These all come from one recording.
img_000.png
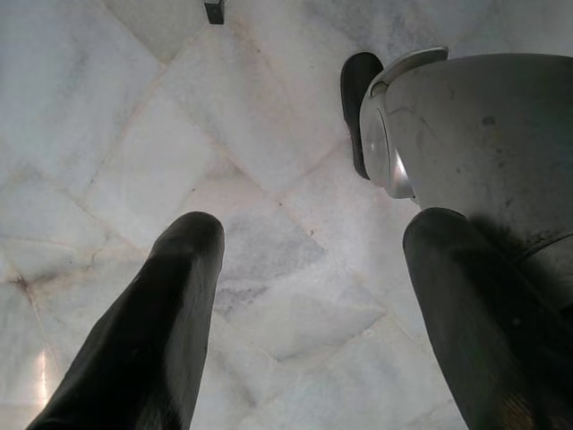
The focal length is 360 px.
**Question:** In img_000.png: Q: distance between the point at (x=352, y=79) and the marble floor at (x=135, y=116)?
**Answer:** Approximately 34.0 cm.

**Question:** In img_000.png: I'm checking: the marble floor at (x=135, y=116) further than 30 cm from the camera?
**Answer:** Yes.

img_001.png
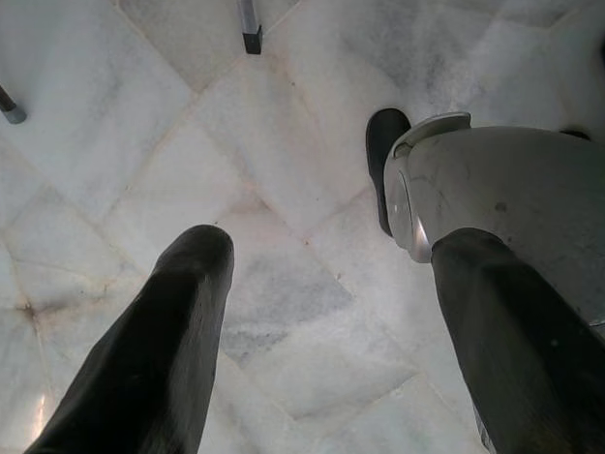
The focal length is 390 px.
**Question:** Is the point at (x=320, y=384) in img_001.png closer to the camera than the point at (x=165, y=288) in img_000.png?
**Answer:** No.

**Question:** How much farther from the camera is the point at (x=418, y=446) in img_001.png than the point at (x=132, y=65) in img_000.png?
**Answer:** 15.1 cm.

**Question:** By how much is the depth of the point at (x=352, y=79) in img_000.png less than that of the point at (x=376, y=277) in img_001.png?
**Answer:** 10.0 cm.

